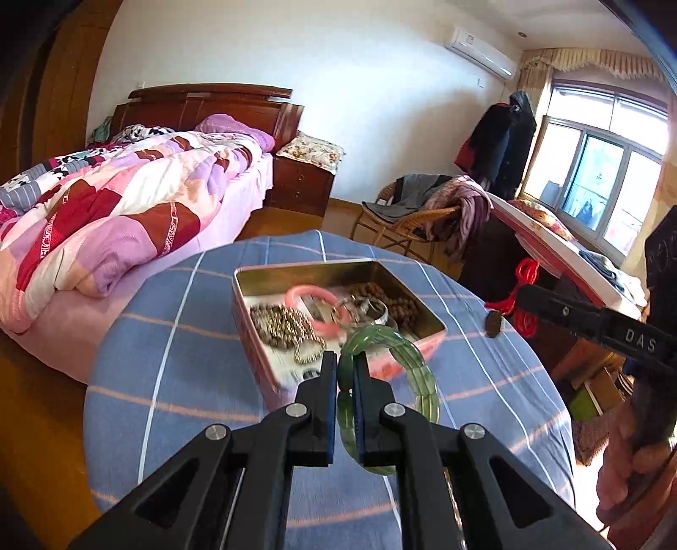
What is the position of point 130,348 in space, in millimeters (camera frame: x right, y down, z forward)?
(-194, 53, 177)

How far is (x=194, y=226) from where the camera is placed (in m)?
0.60

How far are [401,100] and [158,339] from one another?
2658 millimetres

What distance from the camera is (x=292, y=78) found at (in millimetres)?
1739

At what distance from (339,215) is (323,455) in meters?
2.44

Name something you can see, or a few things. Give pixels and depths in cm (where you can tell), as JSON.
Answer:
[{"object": "pink tin", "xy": [334, 322], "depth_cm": 28.1}, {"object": "green bangle", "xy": [406, 360]}, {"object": "round table", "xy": [178, 339], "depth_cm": 21.0}]

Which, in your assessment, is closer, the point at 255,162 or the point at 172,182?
the point at 172,182

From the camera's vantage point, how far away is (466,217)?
108.5 cm

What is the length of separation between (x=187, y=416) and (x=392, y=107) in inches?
104.66

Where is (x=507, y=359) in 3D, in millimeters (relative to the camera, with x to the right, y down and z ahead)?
(244, 100, 318)

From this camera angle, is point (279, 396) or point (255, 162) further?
point (255, 162)

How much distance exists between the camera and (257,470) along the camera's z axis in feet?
0.17

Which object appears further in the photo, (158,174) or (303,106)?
(303,106)

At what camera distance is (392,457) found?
0.07 meters

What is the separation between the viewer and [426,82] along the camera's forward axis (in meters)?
1.82

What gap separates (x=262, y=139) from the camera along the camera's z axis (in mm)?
1658

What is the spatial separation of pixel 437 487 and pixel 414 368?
7.7 centimetres

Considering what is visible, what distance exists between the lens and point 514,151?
1.63 meters
